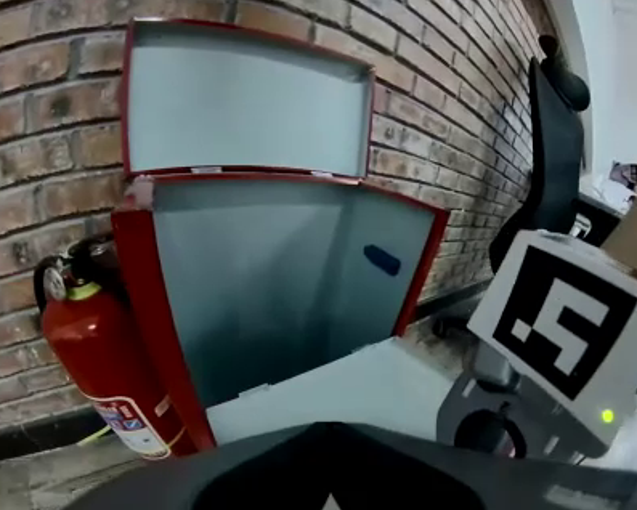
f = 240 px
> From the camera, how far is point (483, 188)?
806 millimetres
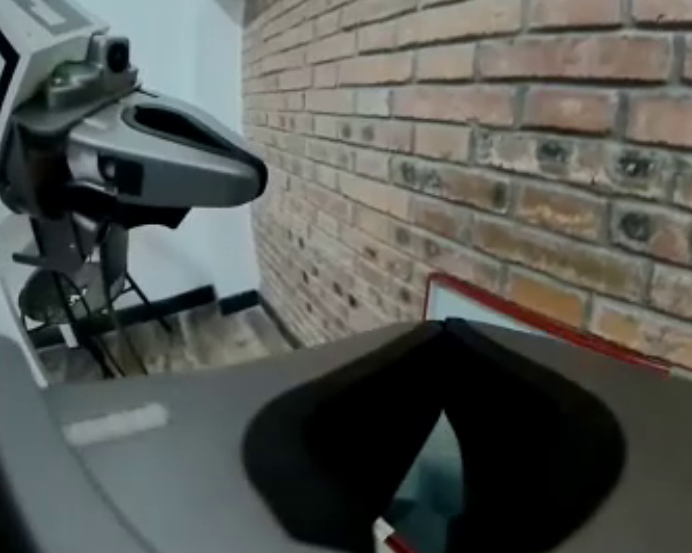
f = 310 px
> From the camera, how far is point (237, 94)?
1230 millimetres
